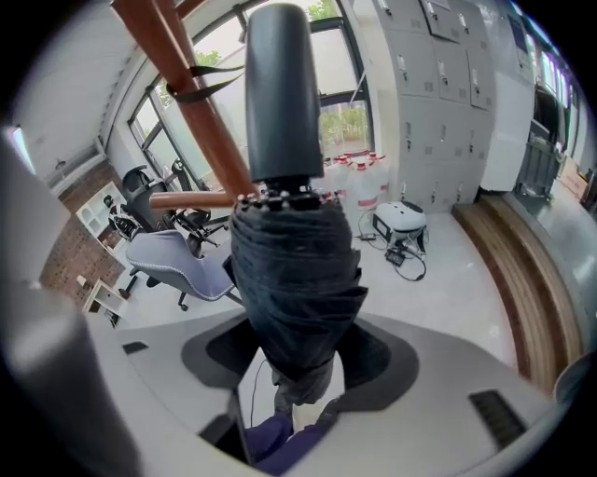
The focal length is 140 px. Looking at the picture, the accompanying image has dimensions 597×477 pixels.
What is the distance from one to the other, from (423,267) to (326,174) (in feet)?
3.722

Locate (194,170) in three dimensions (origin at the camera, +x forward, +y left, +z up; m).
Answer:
(1.890, 1.766, 1.148)

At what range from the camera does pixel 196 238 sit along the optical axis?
113.0cm

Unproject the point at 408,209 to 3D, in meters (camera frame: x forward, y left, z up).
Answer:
(0.863, -0.787, 0.220)

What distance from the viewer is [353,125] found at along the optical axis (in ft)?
4.201

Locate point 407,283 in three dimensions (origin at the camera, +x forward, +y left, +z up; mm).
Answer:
(750, -687, -285)

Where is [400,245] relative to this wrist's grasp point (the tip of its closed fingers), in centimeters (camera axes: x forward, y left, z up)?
(79.1, -74.3, 0.8)

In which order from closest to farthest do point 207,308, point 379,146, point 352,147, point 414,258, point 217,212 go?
1. point 414,258
2. point 207,308
3. point 379,146
4. point 352,147
5. point 217,212

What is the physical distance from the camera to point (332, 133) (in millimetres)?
1392

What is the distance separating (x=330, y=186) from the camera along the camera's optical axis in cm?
131.0

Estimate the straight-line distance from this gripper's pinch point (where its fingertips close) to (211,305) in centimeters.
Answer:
131.0

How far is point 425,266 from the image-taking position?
30.27 inches

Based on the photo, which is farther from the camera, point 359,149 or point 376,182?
point 359,149

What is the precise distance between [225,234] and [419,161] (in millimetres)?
2331

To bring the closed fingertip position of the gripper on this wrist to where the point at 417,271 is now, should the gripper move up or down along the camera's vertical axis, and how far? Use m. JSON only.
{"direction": "down", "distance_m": 0.165}

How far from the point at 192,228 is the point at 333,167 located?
1.648m

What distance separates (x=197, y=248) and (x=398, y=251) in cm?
165.8

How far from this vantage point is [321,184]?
1.310 meters

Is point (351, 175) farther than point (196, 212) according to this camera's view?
No

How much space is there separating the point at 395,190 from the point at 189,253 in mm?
1566

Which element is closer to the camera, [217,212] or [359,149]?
[359,149]

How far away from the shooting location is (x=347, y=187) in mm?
1175

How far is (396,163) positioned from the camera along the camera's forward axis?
85.3cm

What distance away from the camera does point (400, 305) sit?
26.78 inches

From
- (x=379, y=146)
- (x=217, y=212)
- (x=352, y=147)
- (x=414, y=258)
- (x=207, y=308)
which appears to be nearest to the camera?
(x=414, y=258)

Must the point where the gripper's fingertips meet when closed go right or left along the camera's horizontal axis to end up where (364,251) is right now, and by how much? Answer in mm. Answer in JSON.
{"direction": "right", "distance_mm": 508}

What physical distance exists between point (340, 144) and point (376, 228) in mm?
1131
